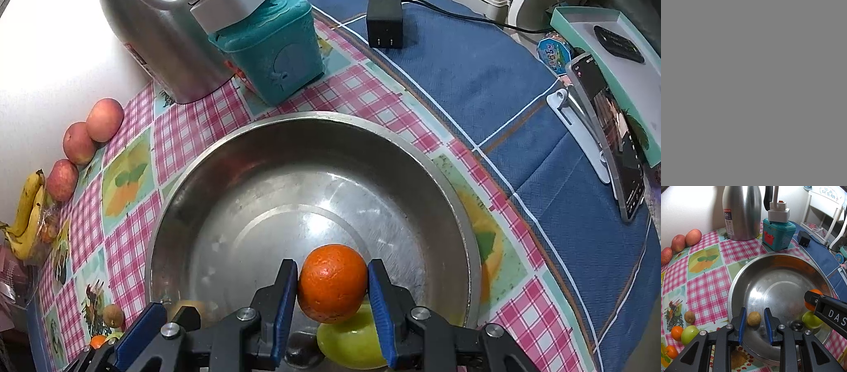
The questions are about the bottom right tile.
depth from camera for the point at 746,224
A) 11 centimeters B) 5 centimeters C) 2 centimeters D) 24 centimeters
D)
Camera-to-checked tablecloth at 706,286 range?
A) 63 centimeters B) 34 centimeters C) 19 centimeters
C)
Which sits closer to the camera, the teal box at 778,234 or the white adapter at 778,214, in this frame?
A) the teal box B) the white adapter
B)
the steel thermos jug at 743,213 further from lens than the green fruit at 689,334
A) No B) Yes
B)
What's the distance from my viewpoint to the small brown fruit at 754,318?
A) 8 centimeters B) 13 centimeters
B)
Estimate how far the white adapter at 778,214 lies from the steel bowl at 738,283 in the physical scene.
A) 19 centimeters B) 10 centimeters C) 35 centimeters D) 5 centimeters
A)
